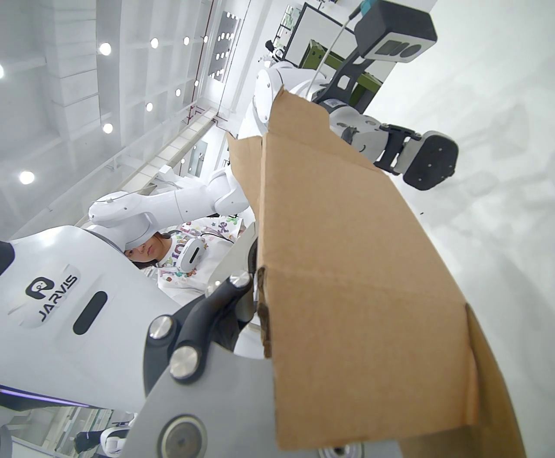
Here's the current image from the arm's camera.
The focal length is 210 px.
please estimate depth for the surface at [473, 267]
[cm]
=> It's roughly 19.5 cm from the lens.
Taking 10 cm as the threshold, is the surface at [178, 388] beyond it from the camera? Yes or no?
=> no
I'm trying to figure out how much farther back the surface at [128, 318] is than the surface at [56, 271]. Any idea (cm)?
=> 5.2 cm behind.
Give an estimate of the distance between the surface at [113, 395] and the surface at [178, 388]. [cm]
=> About 43.2 cm, straight-line.
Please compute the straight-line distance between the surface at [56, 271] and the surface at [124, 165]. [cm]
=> Somewhere around 560.5 cm.
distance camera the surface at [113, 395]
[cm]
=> Somewhere near 30.3 cm.
